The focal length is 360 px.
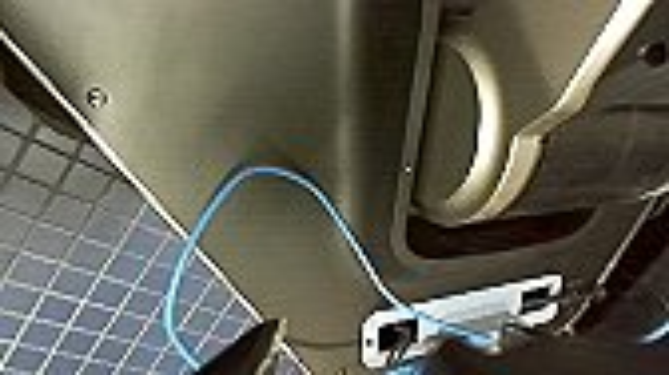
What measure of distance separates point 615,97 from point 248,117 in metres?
0.185

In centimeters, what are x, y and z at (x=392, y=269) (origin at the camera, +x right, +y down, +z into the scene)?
(5.0, 5.7, 28.1)

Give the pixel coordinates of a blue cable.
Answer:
(292, 177)

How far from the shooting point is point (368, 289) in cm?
28.8

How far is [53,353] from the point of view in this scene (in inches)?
21.89

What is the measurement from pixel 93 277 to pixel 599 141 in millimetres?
625

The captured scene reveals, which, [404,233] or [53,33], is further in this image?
[404,233]

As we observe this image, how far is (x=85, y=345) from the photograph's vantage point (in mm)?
569

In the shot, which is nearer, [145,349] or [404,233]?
[404,233]

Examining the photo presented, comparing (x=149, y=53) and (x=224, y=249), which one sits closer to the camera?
(x=149, y=53)

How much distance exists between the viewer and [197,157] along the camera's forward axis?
21.7 centimetres

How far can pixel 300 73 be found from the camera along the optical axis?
225 mm

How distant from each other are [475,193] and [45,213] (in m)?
0.547

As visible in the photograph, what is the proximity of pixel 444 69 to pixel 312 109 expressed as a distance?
0.083 m

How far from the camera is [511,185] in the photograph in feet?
0.615

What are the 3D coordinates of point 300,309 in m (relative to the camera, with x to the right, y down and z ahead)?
(-0.022, 0.085, 0.272)

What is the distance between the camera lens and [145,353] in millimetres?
610

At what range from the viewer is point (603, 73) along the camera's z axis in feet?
0.472
